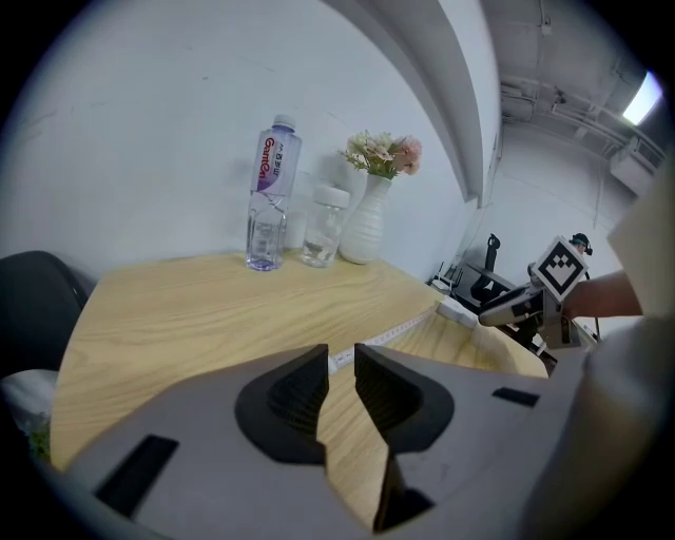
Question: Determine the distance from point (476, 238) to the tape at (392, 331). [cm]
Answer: Approximately 265.4 cm.

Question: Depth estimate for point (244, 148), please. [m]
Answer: The depth is 0.202 m.

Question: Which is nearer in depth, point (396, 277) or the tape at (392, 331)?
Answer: Closer: the tape at (392, 331)

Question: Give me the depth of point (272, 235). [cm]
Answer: 22.8 cm or so.

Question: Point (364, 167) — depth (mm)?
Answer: Close to 299 mm.

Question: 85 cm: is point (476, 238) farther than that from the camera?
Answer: yes

